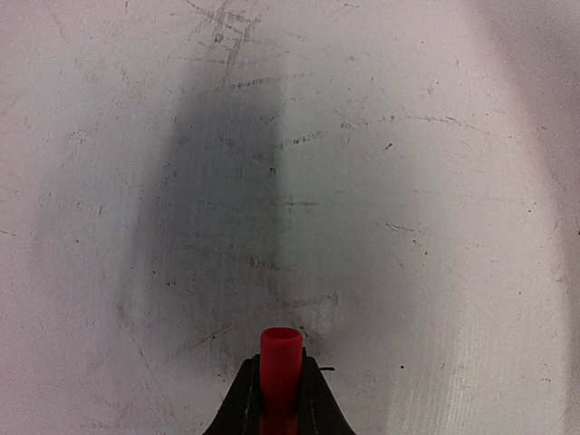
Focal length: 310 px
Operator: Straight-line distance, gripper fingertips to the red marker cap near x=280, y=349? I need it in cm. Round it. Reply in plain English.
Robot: Right now, the red marker cap near x=280, y=349 is 2 cm from the gripper tips.
